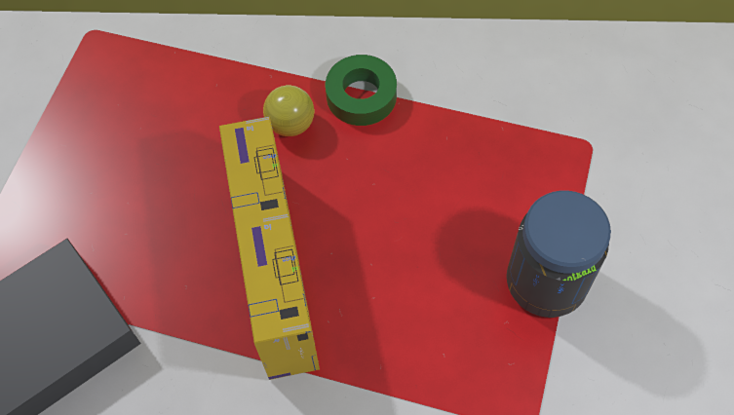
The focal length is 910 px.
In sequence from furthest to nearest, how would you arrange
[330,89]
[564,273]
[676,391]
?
[330,89] > [676,391] > [564,273]

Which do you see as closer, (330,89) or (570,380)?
(570,380)

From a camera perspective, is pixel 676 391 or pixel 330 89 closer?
pixel 676 391

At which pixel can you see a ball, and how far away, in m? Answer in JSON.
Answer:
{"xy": [289, 110], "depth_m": 0.748}

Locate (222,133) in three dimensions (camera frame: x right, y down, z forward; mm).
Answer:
(-108, -55, 685)

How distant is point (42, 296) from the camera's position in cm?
68.7

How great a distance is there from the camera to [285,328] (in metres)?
0.613

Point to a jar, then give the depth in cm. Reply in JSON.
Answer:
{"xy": [558, 253], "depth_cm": 62.0}

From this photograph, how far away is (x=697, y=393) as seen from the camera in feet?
2.210

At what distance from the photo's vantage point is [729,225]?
28.98 inches

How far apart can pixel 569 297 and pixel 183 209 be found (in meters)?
0.318

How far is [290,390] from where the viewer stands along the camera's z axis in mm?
681

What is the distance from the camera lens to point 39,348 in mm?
668

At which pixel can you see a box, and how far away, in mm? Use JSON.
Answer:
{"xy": [268, 249], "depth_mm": 640}

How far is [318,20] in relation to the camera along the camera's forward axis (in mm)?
841

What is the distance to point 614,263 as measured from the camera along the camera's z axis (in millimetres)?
723

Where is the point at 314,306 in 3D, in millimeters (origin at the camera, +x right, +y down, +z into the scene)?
(-41, 77, 711)

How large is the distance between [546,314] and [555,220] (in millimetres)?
93

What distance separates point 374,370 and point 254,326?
0.117 meters
